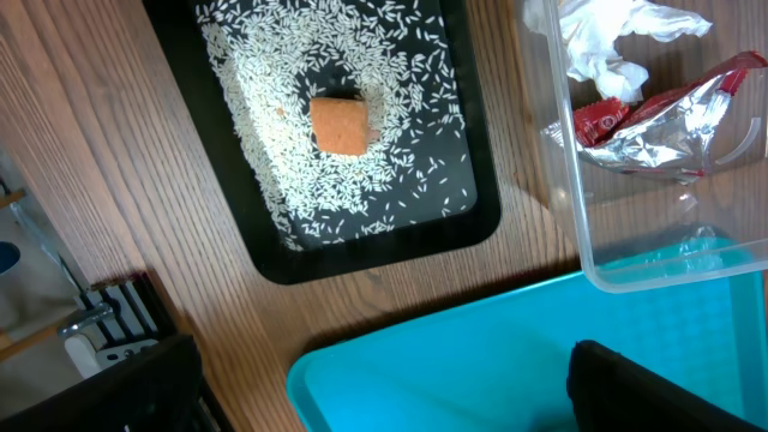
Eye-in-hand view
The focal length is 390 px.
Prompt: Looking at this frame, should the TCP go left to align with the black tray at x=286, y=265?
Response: Yes.

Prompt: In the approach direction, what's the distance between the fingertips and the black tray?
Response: Around 0.196 metres to go.

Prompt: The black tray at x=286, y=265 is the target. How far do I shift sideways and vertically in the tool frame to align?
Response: Move 0.080 metres to the left and 0.102 metres down.

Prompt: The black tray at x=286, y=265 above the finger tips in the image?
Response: Yes.

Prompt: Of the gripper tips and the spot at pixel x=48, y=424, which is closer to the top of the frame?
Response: The gripper tips are closer to the top edge than the spot at pixel x=48, y=424.

